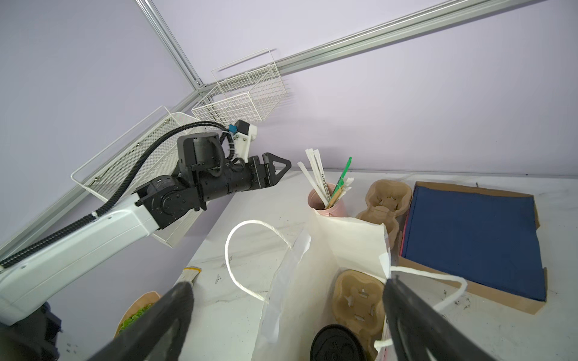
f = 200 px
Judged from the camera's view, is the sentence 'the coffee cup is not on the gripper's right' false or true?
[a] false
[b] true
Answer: a
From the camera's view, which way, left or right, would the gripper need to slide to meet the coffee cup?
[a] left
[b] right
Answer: b
